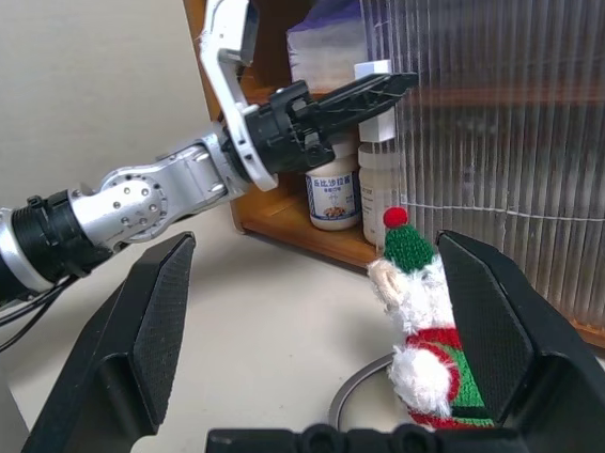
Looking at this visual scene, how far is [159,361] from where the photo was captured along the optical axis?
7.9cm

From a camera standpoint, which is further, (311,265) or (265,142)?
(311,265)

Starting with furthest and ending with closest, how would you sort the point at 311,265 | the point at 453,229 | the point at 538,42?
the point at 311,265, the point at 453,229, the point at 538,42

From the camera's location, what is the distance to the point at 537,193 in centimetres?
27.9

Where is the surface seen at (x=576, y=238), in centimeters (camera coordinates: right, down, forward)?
(17.5, 0.8, 27.5)

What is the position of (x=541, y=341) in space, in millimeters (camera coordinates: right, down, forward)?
(39, 19, 70)

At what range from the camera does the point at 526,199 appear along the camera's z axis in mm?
285

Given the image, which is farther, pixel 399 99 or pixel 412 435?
pixel 399 99

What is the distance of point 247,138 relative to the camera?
28.1 cm

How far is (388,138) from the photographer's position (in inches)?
12.88

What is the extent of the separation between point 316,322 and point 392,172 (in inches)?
5.53

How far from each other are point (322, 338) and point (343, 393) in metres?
0.08

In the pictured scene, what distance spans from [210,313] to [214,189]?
0.14m

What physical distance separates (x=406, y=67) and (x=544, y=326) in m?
0.27

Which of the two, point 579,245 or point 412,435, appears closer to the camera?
point 412,435

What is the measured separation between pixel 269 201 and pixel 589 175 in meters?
0.34

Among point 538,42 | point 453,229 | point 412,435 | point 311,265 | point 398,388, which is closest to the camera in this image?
point 412,435

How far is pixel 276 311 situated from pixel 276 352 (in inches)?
2.04

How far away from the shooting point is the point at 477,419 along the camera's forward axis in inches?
7.83

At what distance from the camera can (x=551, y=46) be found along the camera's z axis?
24.3 centimetres

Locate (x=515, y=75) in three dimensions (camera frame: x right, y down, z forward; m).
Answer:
(0.130, -0.092, 0.260)

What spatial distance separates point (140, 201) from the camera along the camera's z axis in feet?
0.94

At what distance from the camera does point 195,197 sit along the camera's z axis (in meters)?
0.30
